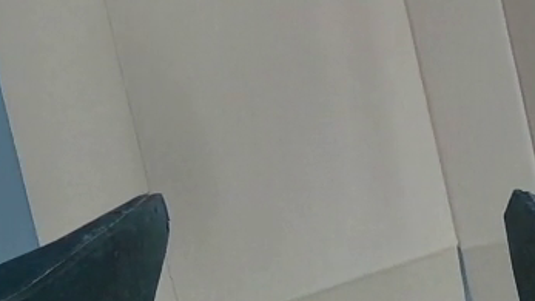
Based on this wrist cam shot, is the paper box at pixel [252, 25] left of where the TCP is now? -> yes
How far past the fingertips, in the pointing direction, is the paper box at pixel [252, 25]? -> Looks like 21.4 cm.
